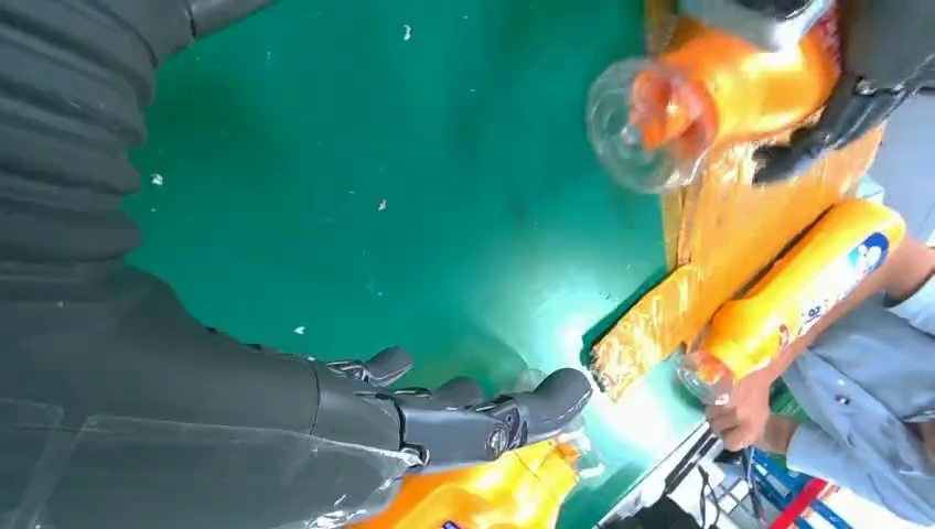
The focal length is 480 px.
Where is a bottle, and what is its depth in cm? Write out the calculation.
Position in the image: (842, 250)
Edge pixels: (688, 387), (887, 208)
Span in the image = sqrt((887 - 688)**2 + (387 - 208)**2) = 268 px
True span ~ 31.4 cm
Distance = focal length * true span / span in the image = 480 * 31.4 / 268 = 56.2 cm
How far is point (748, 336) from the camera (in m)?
0.500
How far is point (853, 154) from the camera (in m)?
0.516
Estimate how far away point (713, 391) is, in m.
0.509
